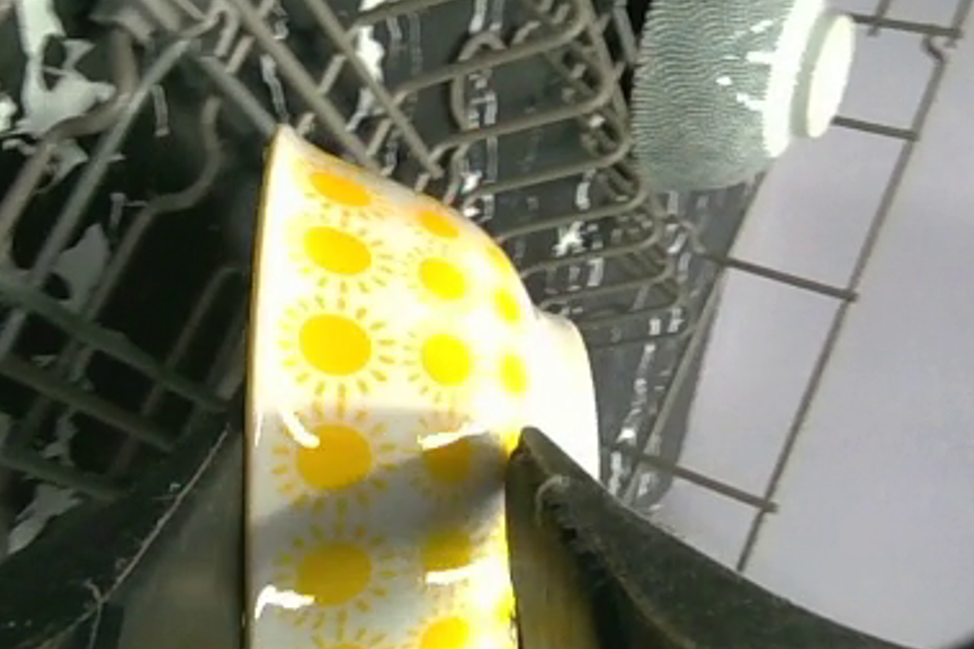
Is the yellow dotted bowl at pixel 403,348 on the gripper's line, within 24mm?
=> Yes
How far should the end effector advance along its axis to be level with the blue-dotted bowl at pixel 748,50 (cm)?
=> Along the gripper's pointing direction, the blue-dotted bowl at pixel 748,50 lies ahead of the fingertips by 23.1cm.
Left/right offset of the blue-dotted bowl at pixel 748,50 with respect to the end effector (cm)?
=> Measured sideways from the fingers, the position of the blue-dotted bowl at pixel 748,50 is 13.2cm right.
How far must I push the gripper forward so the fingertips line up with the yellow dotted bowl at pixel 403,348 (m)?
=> The axial distance from the jaws to the yellow dotted bowl at pixel 403,348 is 0.007m.
